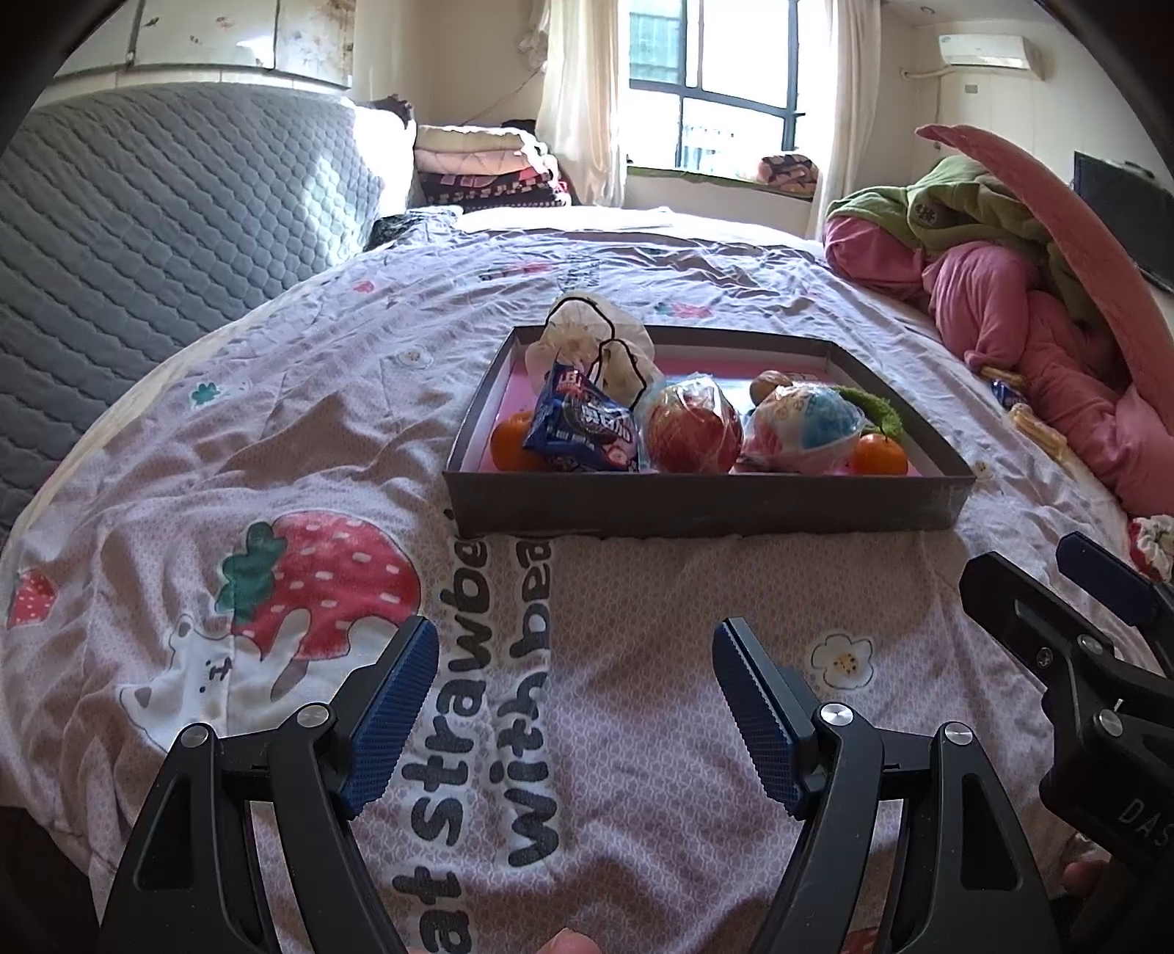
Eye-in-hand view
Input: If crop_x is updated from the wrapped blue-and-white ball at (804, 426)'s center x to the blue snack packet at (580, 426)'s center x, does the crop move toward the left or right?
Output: left
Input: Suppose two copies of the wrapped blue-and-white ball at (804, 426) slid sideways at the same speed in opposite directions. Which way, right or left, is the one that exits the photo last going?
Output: left
